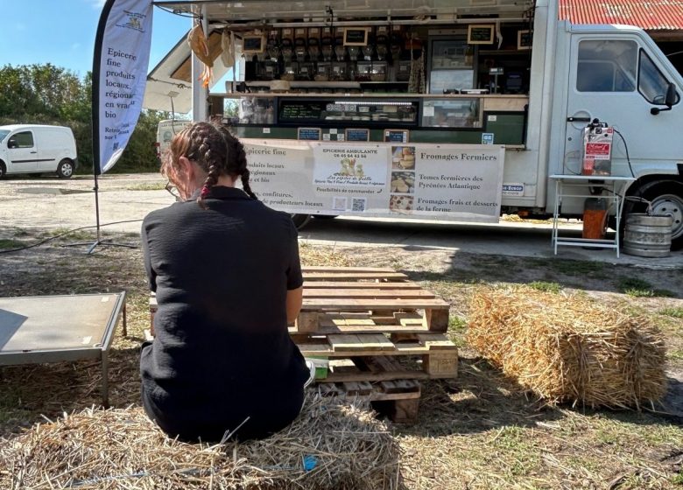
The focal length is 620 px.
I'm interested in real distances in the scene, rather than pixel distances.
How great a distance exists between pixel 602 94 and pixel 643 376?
5.71m

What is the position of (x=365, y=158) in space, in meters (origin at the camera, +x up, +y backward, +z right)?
(1.20, -8.71, 0.34)

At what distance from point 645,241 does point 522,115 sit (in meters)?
2.26

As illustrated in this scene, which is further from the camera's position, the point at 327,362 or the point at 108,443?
the point at 327,362

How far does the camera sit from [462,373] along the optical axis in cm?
403

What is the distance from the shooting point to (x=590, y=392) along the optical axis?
349cm

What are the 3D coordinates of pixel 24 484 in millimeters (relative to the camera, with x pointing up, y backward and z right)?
(-674, -1758, -891)

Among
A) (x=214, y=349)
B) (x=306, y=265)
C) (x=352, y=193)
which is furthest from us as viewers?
(x=352, y=193)

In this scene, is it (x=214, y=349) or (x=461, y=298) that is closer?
(x=214, y=349)

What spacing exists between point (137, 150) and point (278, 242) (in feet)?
116

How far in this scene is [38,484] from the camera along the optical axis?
175 cm

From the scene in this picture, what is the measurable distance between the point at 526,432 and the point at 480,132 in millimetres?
5784

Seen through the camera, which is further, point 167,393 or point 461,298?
point 461,298

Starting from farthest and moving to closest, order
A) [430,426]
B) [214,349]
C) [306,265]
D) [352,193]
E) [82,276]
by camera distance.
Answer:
1. [352,193]
2. [82,276]
3. [306,265]
4. [430,426]
5. [214,349]

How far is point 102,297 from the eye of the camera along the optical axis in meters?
4.40

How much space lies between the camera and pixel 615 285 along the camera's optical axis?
21.5ft

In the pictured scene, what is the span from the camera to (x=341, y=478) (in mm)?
1918

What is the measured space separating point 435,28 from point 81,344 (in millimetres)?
8459

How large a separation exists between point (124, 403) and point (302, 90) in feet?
25.7

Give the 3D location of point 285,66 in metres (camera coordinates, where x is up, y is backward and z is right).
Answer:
(3.08, -10.75, -0.96)

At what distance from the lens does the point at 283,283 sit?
79.3 inches

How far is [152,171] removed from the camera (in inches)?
1323

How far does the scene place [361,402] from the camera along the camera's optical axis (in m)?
2.49
